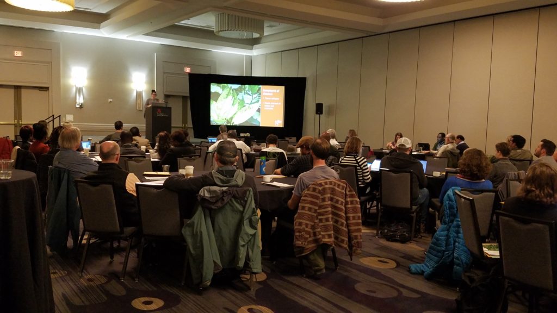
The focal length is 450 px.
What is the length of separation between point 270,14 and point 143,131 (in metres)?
7.19

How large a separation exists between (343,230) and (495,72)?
8768mm

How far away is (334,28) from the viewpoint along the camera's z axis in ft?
41.5

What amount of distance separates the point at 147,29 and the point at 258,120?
17.2 feet

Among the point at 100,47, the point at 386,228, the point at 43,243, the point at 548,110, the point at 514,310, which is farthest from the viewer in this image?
the point at 100,47

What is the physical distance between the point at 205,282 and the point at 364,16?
10.2 meters

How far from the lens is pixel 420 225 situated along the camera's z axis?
19.9 feet

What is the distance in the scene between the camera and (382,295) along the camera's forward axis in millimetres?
3838

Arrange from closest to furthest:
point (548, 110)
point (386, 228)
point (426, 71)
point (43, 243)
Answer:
point (43, 243) < point (386, 228) < point (548, 110) < point (426, 71)

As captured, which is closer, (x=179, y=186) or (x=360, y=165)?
(x=179, y=186)

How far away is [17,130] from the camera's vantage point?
14008mm

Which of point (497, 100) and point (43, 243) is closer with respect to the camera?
point (43, 243)

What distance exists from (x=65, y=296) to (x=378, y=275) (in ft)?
9.14

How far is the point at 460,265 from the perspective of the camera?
3912 mm

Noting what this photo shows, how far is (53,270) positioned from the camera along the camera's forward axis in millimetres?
4230

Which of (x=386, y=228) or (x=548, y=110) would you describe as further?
(x=548, y=110)

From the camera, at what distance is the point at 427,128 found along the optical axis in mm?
12539

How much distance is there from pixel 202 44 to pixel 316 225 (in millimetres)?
13266

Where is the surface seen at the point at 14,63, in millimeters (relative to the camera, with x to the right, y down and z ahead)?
(-7939, -2788, 13562)

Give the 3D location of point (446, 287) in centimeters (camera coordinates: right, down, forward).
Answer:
(152, 118, 409)

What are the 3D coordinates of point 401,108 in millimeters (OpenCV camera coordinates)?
(3600, -1397, 13242)

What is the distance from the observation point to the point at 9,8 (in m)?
11.9

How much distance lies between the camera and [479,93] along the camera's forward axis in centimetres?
1130
